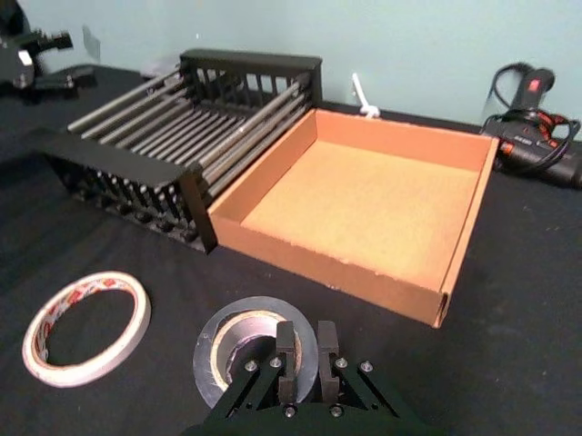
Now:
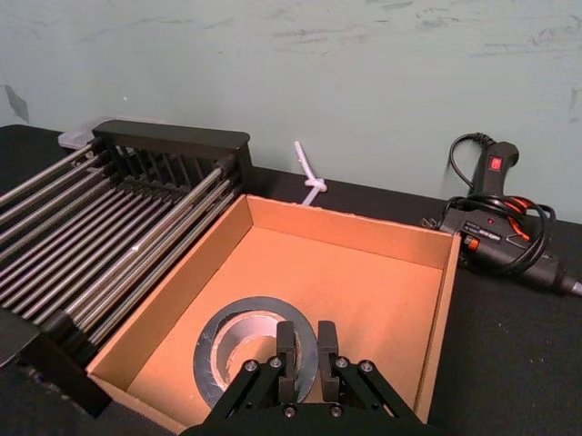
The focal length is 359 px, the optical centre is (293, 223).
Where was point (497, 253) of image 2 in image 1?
[528, 155]
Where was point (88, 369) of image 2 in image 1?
[209, 210]
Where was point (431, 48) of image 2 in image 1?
out of view
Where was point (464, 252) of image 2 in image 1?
[499, 157]
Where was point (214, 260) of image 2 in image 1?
[288, 158]
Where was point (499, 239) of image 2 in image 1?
[531, 143]
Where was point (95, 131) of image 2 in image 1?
[182, 56]
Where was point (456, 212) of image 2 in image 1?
[496, 123]
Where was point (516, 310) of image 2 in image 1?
[540, 199]
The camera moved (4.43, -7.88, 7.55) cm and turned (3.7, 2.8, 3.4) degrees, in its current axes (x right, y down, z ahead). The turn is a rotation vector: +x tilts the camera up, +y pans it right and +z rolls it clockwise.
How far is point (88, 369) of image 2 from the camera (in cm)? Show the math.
Match in image 1: (209, 210)
Lens distortion: small
With the camera's turn undone = (209, 210) rotated by (-3.7, -2.8, -3.4) degrees = (190, 239)
Shift in y = 239 - 369 = -130 px
Pixels from centre = 239 - 223 = 16 px
Depth = (focal length * move down - pixels from centre * move ahead) / shift = (359 * (-7.88) - 16 * 7.55) / (-130) = (-2828.92 - 120.8) / (-130) = -2949.72 / (-130) = 22.7 cm
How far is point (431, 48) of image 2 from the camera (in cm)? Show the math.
Match in image 1: out of view, so can't triangulate
Estimated depth ≈ 30.0 cm
